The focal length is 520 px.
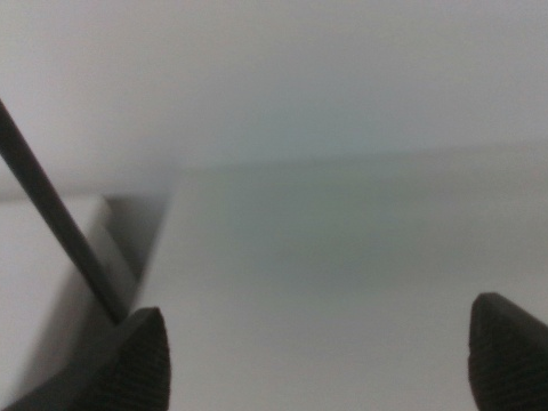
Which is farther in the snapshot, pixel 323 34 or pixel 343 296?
pixel 323 34

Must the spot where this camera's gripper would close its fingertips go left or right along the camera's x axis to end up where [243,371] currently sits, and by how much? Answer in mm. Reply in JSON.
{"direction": "left", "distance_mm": 38}

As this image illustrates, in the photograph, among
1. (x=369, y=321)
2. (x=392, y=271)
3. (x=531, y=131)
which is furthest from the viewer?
(x=531, y=131)

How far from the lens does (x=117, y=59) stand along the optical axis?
0.565 m

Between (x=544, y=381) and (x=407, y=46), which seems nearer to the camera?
(x=544, y=381)

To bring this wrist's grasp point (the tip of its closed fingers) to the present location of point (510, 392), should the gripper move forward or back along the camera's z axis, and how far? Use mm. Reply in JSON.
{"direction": "back", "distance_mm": 23}

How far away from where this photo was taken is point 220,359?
0.450 meters

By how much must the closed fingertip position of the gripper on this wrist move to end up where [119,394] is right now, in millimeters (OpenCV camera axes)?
(-40, 4, -25)

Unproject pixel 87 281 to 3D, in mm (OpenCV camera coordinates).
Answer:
(-171, 70, 493)

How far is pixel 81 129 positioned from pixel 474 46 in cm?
45.0

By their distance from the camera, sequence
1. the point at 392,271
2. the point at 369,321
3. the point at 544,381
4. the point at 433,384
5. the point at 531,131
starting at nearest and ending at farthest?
the point at 544,381
the point at 433,384
the point at 369,321
the point at 392,271
the point at 531,131

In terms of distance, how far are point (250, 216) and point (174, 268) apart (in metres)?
0.100

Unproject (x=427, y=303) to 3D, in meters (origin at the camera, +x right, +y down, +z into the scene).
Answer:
(0.137, 0.088, 0.454)

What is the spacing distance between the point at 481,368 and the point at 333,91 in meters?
0.486

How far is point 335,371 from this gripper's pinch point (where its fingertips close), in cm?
32.5

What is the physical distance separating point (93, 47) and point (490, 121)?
44.1 cm

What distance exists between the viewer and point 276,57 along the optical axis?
0.548 metres

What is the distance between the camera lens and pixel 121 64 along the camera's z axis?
56.8 centimetres

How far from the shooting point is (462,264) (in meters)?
0.478

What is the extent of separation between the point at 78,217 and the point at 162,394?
56.6cm

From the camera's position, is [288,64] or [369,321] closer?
[369,321]

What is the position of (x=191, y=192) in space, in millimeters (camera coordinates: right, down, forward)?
(-98, -16, 626)

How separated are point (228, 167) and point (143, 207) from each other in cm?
14.6

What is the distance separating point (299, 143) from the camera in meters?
0.619

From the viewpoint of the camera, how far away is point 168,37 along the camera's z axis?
1.780 feet

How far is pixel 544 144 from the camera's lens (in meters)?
0.576

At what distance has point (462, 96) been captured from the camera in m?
0.558
